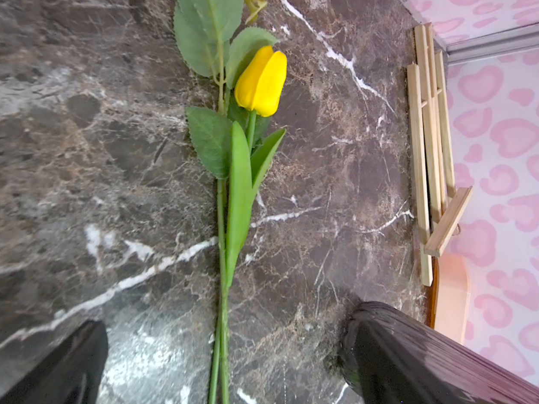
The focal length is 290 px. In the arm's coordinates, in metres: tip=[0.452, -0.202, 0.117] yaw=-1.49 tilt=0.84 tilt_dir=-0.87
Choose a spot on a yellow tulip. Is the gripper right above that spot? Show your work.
Yellow tulip: at (260, 81)
Going straight down, the gripper lands at: (114, 260)
Gap right in the picture ≈ 0.086 m
Gap up in the picture ≈ 0.105 m
Picture right, in the arm's axes = (cos(yaw), sin(yaw)) = (cos(-1.49), sin(-1.49)) = (0.081, -0.997)
Picture up, in the arm's axes = (-sin(yaw), cos(yaw)) = (0.997, 0.081)
Move = gap right · picture right + gap up · picture up = 0.086 · (0.081, -0.997) + 0.105 · (0.997, 0.081) = (0.112, -0.077) m
Target = tip + move = (0.452, -0.202) + (0.112, -0.077) = (0.564, -0.279) m
Distance to move = √(0.112² + (-0.077)²) = 0.136 m
Lined up (within 0.02 m)? 0.136 ≥ 0.02, so no
